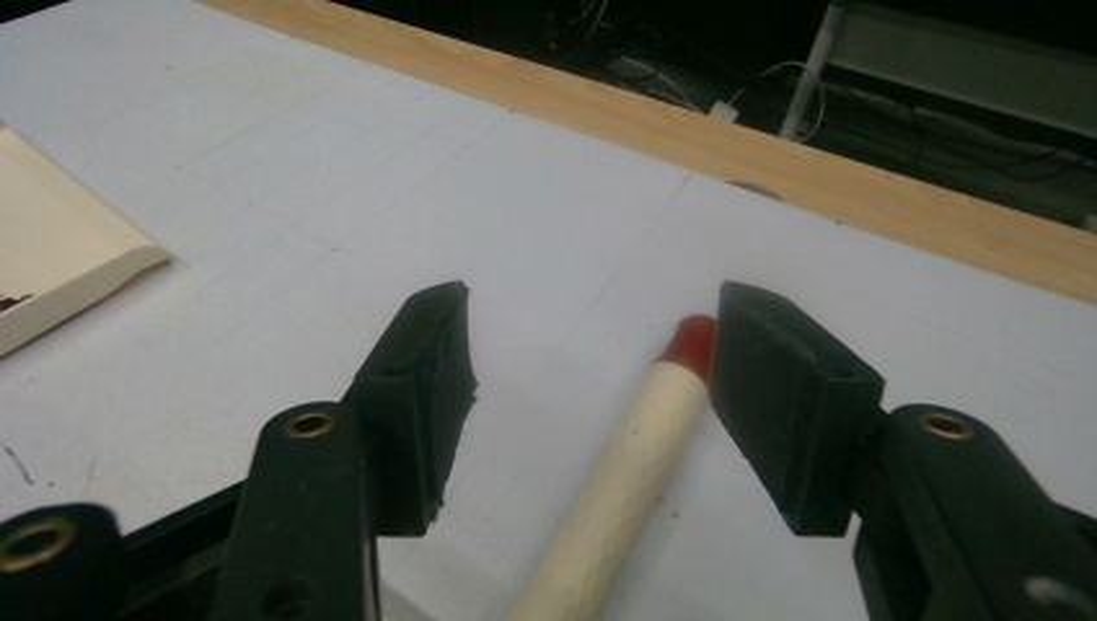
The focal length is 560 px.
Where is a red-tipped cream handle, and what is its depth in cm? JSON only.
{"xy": [565, 591], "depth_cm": 15.1}
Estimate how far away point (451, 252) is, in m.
0.27
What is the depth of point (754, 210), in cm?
29.0
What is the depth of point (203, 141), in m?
0.32
